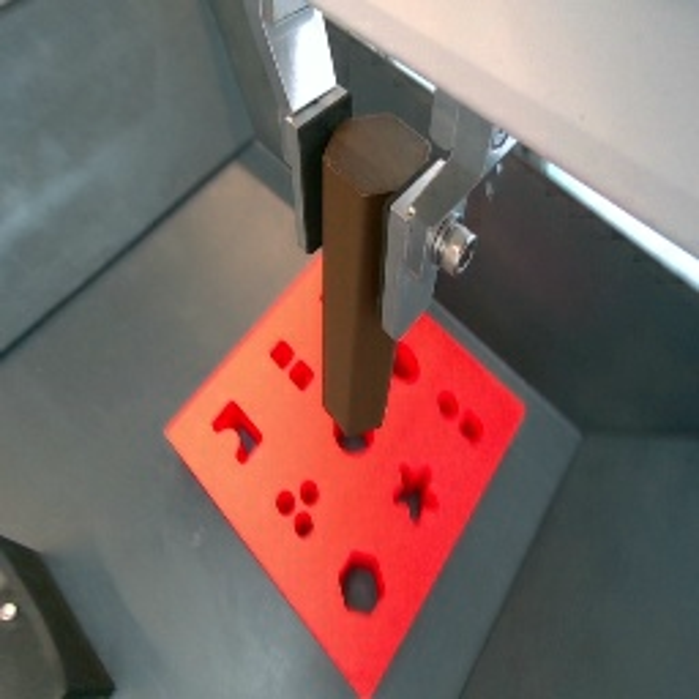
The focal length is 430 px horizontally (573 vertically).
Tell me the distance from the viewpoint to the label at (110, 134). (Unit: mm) No label in view, so I can't say.
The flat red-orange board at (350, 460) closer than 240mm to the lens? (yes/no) no
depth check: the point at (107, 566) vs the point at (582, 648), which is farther the point at (107, 566)
